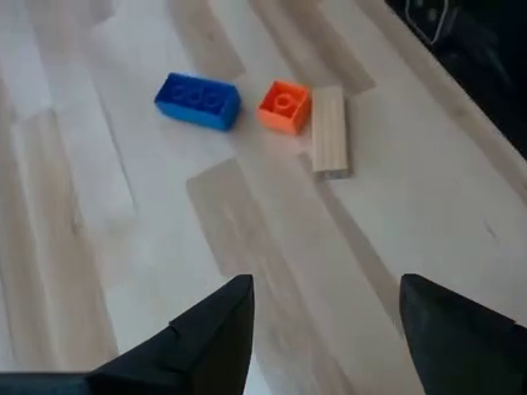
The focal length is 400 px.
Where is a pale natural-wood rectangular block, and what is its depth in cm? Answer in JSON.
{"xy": [330, 149], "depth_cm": 29.6}
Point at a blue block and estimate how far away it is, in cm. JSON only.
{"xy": [196, 100], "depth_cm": 33.1}
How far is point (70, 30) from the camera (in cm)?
41.4
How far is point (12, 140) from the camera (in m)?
0.368
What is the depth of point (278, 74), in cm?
34.9
